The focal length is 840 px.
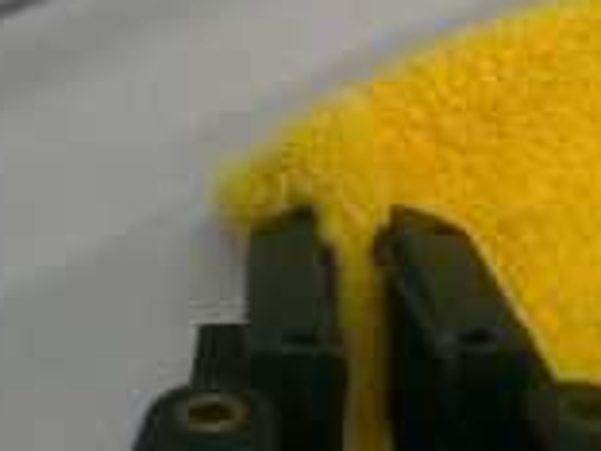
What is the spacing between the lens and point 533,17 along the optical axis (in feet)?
0.393

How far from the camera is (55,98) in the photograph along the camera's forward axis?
0.415 ft

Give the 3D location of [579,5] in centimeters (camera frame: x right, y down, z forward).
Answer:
(4.0, -3.1, 12.2)

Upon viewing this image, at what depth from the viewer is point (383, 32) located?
0.471ft

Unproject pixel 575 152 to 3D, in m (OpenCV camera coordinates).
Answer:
(0.037, -0.010, 0.113)

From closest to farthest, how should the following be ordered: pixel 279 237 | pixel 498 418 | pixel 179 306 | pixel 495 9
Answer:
pixel 498 418 → pixel 279 237 → pixel 179 306 → pixel 495 9

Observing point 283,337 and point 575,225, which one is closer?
point 283,337

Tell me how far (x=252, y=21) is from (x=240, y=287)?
4.7cm

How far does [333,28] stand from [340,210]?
0.181ft

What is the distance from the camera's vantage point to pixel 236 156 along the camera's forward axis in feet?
0.420

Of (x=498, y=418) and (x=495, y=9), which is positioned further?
(x=495, y=9)

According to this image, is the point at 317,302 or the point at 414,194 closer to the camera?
the point at 317,302

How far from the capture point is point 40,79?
12.7 centimetres

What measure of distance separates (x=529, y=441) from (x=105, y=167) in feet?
0.253

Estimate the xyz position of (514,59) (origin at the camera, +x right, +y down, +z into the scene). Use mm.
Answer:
(29, -22, 114)

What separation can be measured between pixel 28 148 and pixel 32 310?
0.025 metres

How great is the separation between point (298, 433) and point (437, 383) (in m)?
0.013

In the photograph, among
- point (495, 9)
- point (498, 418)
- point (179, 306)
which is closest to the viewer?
point (498, 418)

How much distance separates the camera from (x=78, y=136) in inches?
4.90

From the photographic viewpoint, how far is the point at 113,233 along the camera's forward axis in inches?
4.68

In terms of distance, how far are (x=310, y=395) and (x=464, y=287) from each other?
0.77 inches

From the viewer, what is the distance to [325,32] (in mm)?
141

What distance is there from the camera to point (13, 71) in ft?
0.417
